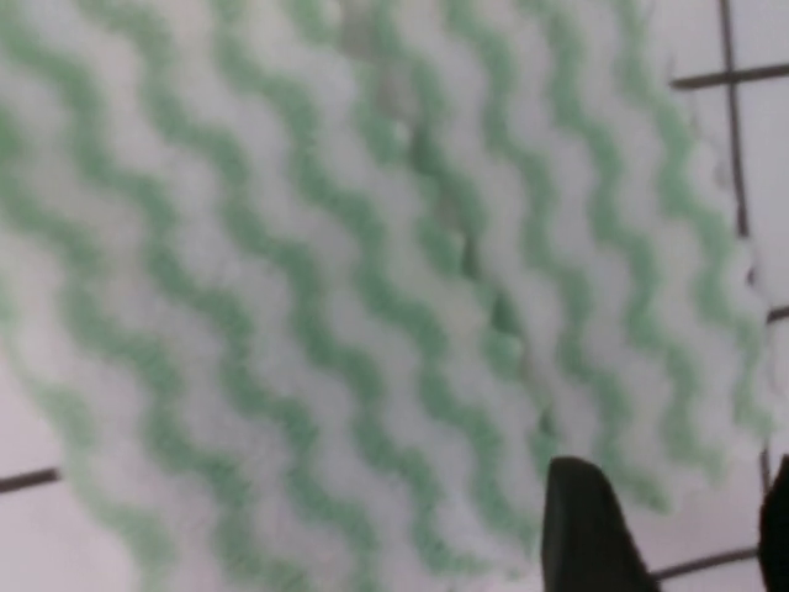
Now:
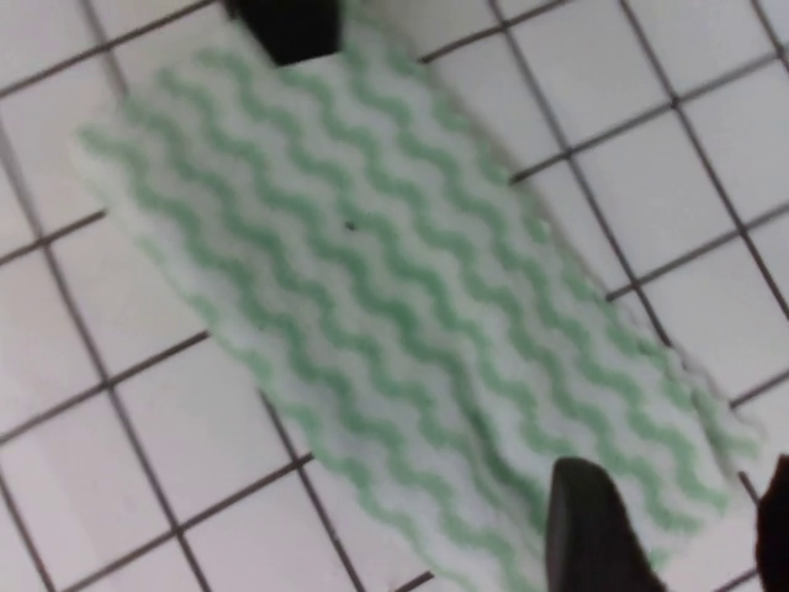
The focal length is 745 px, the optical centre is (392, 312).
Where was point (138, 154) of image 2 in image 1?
out of view
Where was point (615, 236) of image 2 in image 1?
[725, 0]
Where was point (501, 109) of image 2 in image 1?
out of view
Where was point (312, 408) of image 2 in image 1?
[149, 77]
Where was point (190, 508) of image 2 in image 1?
out of view
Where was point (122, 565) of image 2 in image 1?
out of view
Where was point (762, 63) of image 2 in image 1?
out of view
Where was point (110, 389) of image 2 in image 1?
out of view
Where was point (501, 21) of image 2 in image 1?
out of view
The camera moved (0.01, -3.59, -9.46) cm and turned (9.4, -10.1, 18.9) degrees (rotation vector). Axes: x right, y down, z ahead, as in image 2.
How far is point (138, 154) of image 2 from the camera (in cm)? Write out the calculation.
Same point in image 1: out of view, so can't triangulate
Estimated depth ≈ 23.3 cm
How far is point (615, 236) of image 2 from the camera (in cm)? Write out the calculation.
Same point in image 1: (725, 0)
Lens distortion: small
With the camera's turn undone = (725, 0) rotated by (-9.4, 10.1, -18.9) degrees = (759, 2)
Parallax in y = 2 - 236 = -234 px
Pixels from centre = 2 - 312 = -310 px
Depth = (focal length * move down - pixels from centre * move ahead) / parallax = (745 * (-3.59) - (-310) * (-9.46)) / (-234) = (-2674.55 - 2932.6) / (-234) = -5607.15 / (-234) = 24.0 cm
